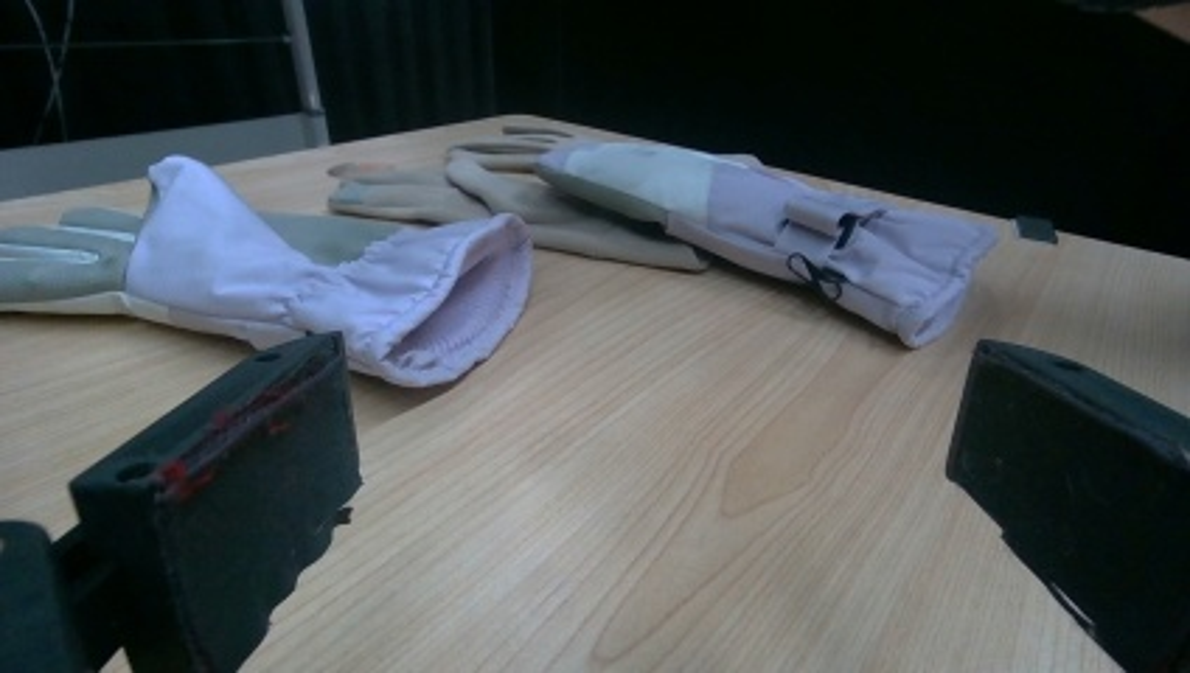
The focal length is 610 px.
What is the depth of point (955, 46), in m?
0.480
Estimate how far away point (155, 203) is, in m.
0.267
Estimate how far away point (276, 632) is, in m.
0.140
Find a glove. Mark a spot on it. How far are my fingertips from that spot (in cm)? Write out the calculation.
Where the fingertips would meet: pixel (647, 377), depth ~ 11.4 cm
Glove: pixel (885, 259), depth ~ 26.6 cm
Forward = object depth - fingertip depth = 26.6 - 11.4 = 15.2 cm
Right of the fingertips ~ 11.8 cm
Down from the fingertips ~ -4.2 cm
Distance = sqrt(forward**2 + right**2 + down**2) = sqrt(15.2**2 + 11.8**2 + (-4.2)**2) = 19.7 cm
